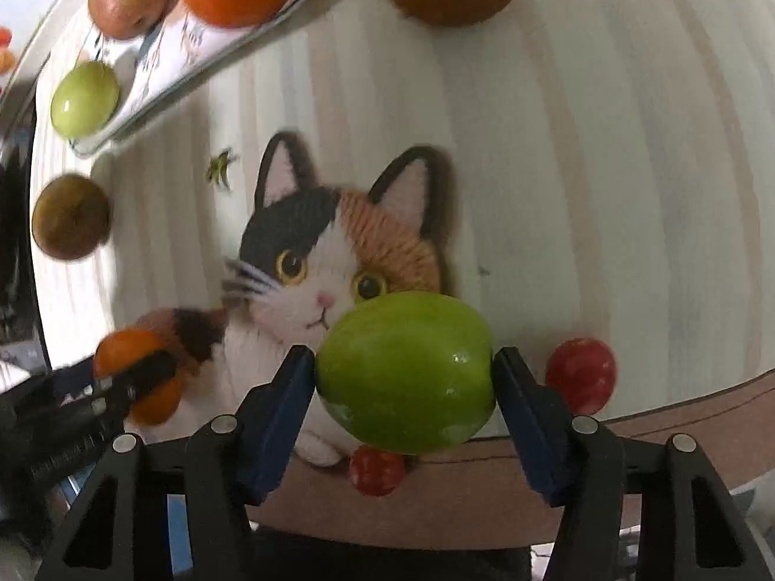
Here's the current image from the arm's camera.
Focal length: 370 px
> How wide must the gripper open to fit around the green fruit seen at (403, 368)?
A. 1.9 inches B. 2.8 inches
A
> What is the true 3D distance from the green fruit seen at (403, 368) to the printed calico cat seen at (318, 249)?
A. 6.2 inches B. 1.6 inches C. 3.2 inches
C
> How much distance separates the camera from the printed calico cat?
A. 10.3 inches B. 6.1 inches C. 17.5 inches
B
